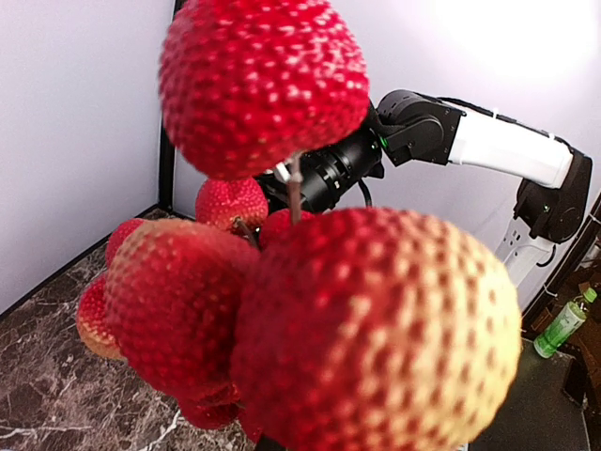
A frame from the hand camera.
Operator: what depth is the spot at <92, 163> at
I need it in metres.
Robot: Its depth is about 0.573 metres.
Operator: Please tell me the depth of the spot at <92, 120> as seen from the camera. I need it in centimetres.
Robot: It's roughly 53.2 centimetres from the lens.
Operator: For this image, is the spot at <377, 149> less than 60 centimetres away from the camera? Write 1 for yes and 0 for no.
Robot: 1
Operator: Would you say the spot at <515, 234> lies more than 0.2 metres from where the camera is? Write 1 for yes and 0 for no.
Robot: 1
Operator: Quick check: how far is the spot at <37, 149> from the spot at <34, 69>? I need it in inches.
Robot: Roughly 5.5 inches.
